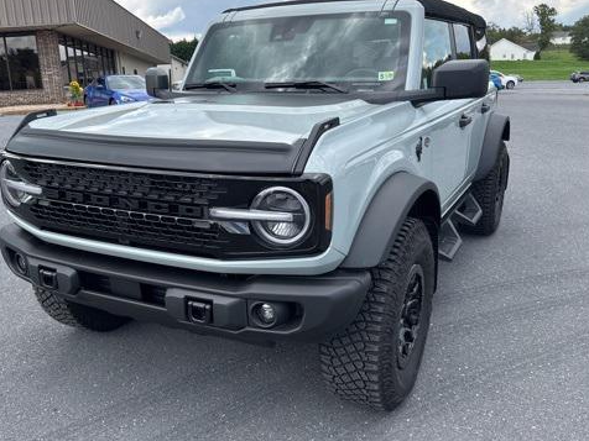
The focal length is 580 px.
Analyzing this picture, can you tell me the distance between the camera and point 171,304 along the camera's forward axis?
2175 millimetres

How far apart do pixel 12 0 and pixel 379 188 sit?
78.3ft

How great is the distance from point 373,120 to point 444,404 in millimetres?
1359

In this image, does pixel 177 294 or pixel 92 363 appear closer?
pixel 177 294

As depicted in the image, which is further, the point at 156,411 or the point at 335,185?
the point at 156,411

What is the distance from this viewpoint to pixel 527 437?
2498 mm

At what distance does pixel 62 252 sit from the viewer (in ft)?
8.43

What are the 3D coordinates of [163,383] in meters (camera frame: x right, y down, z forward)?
(-0.66, 0.83, 2.92)

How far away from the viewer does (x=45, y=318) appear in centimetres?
367

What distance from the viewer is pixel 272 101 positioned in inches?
114

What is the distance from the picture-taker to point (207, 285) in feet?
7.10

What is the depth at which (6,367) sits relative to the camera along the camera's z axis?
3.07m

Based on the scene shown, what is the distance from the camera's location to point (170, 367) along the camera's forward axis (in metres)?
3.07

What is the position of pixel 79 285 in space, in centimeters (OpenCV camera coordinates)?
(-91, 28, 243)

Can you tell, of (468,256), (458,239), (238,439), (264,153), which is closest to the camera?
(264,153)

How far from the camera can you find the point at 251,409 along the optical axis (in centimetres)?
271

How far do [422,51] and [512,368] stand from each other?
1.78 metres

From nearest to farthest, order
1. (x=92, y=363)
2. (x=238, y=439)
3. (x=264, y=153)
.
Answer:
(x=264, y=153) → (x=238, y=439) → (x=92, y=363)

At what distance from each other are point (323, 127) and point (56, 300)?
1945 millimetres

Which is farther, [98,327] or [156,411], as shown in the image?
[98,327]

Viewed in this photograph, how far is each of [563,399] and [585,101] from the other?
2285 centimetres

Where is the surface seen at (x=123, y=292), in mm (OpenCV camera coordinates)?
(-706, 295, 2358)

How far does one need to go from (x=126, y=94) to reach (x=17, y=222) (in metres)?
14.7
